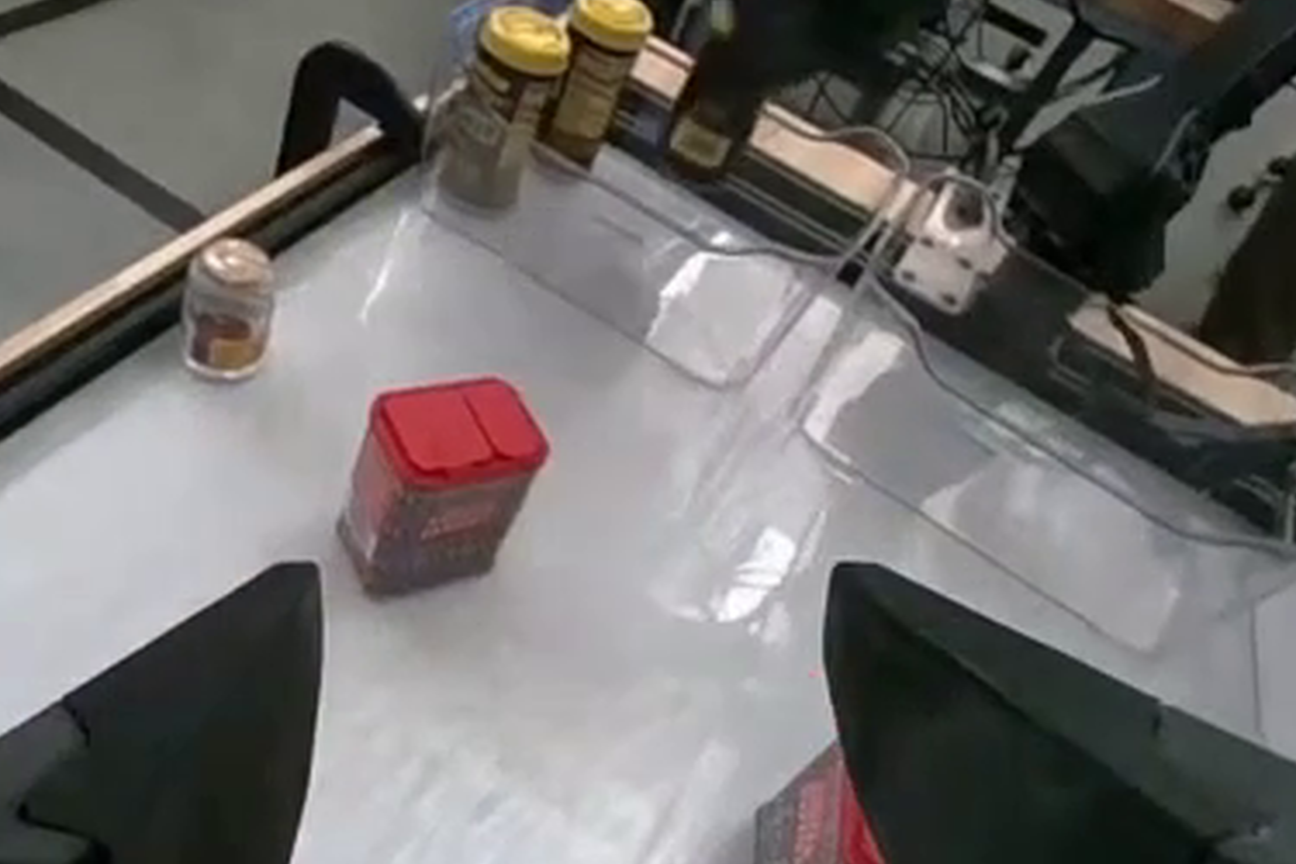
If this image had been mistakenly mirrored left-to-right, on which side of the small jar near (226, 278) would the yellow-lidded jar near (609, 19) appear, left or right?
left
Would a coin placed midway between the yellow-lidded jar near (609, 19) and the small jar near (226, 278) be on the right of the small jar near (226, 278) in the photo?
yes
